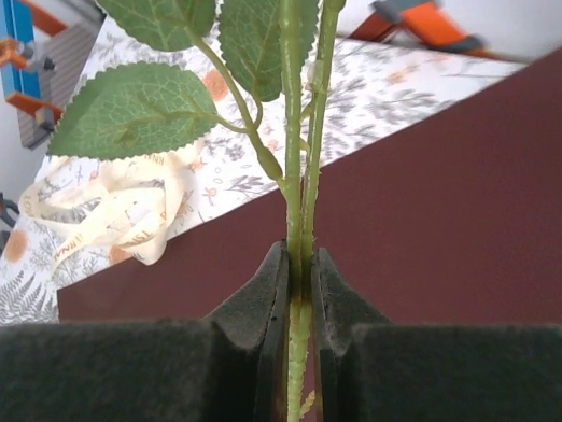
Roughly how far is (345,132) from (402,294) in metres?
0.150

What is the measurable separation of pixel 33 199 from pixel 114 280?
0.603 feet

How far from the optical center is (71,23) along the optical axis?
0.599m

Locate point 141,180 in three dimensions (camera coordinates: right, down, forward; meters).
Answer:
(-0.153, -0.034, 0.477)

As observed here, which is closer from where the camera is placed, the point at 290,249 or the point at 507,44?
the point at 290,249

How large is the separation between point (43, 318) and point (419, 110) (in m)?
0.464

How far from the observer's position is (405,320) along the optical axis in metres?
0.323

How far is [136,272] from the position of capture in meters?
0.452

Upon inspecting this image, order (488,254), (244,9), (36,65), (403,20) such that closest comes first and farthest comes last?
(244,9), (488,254), (403,20), (36,65)

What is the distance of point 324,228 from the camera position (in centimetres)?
36.9

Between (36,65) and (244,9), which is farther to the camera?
(36,65)

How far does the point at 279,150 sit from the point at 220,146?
0.229ft

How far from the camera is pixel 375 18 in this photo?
14.73 inches

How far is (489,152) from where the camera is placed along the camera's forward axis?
32.0 cm

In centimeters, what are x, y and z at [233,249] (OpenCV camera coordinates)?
(-4.5, 3.6, 40.6)

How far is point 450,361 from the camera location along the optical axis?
3.2cm

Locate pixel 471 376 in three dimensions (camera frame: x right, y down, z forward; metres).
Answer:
(0.015, 0.013, 0.032)

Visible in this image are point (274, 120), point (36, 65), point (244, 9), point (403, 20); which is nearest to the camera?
point (244, 9)

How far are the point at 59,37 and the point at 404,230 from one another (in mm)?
544

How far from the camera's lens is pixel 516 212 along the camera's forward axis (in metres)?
0.303

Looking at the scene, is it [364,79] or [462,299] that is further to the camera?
[364,79]

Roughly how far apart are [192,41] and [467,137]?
0.921 ft

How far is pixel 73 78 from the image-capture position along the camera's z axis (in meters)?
0.627
